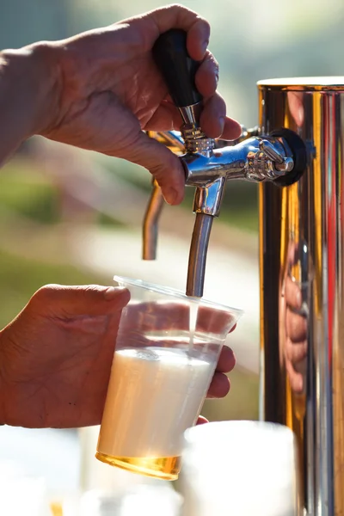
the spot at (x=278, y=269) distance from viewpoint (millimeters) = 962
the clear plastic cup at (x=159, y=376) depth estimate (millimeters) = 852
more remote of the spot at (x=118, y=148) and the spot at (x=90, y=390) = spot at (x=90, y=390)
